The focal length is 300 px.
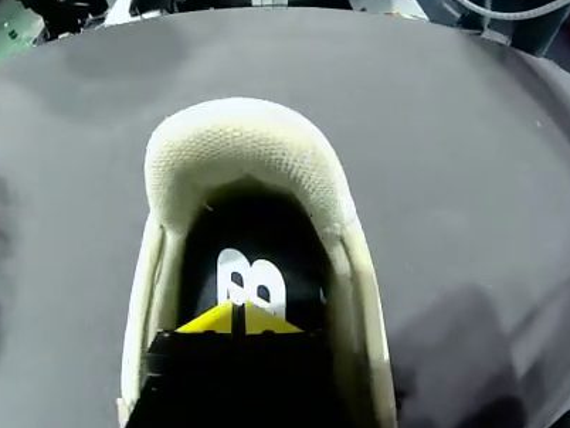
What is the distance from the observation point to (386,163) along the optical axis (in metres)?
0.188

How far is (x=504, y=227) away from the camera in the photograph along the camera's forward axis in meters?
0.179

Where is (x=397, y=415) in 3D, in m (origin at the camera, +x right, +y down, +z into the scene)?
(0.070, 0.120, 0.140)

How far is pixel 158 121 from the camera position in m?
0.190

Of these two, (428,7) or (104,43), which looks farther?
(428,7)

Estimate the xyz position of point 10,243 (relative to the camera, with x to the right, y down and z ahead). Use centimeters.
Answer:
(-20.4, 2.7, 15.4)

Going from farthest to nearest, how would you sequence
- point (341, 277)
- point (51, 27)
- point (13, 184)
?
point (51, 27), point (13, 184), point (341, 277)

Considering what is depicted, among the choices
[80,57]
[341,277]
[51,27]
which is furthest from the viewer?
[51,27]

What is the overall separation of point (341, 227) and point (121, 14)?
0.783 meters

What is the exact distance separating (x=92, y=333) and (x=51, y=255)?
6.2 cm

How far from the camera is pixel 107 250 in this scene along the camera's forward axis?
6.33 inches

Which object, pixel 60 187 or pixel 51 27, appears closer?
pixel 60 187

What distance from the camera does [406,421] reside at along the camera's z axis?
0.138m

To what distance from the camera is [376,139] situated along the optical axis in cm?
19.4

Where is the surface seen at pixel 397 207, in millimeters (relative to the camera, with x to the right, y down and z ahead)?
(71, -3, 179)

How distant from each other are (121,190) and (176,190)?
12.9 centimetres

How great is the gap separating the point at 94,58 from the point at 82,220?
0.164 metres

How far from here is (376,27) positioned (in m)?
0.235

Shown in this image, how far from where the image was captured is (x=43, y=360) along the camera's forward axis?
133 millimetres

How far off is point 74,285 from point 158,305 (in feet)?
0.383

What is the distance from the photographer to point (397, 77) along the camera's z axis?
0.214m

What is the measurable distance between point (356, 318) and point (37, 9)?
1935mm

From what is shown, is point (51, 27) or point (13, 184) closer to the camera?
point (13, 184)
